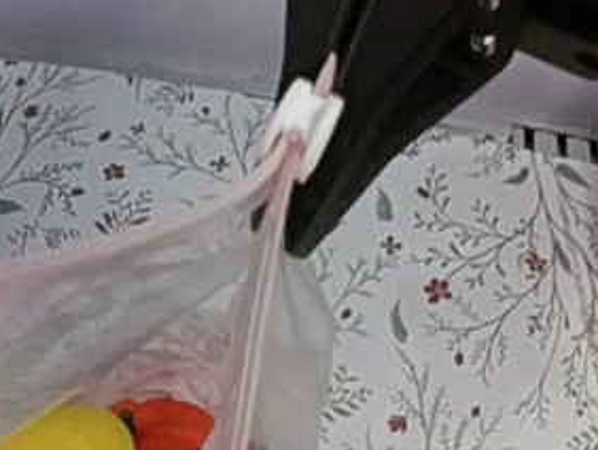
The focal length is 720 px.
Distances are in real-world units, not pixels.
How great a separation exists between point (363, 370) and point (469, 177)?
0.180 m

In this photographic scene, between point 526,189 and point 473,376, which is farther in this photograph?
point 526,189

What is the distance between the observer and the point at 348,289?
47.2cm

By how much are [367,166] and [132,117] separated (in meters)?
0.443

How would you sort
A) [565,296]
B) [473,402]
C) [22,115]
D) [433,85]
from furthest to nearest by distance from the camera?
[22,115], [565,296], [473,402], [433,85]

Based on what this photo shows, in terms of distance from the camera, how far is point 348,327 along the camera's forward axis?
456 millimetres

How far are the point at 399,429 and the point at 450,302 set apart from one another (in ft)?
0.317

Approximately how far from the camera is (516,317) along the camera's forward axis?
0.463m

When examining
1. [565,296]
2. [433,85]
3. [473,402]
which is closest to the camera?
[433,85]

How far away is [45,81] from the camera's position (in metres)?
0.584

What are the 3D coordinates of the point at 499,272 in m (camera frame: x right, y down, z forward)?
(0.137, 0.032, 0.483)

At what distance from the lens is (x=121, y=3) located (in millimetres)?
602

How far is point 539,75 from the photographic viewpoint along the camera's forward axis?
579 millimetres

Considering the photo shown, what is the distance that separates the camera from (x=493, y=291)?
474 mm

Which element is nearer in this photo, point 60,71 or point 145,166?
point 145,166

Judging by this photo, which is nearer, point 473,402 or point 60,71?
point 473,402

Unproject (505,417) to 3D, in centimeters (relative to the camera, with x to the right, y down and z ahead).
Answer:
(12.8, 11.7, 42.2)

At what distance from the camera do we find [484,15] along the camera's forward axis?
14.3cm

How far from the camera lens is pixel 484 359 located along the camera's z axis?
1.455ft

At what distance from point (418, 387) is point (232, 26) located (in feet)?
1.133

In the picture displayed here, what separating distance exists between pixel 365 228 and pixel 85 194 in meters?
0.204

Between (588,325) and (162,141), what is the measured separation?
0.339 m

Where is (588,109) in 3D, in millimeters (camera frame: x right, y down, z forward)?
(256, -101, 599)
